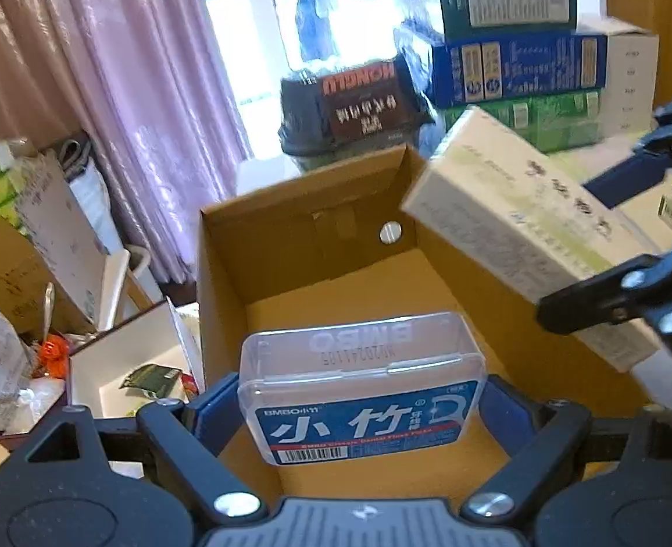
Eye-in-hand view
Say whether the surface at (107,234) sits closer to the lens than the surface at (513,44) does. Answer yes or no. Answer: no
Is there a floss case in view? Answer yes or no. Answer: yes
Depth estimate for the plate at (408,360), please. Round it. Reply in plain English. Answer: This image doesn't seem to have a plate in it.
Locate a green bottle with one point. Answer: This photo doesn't show any green bottle.
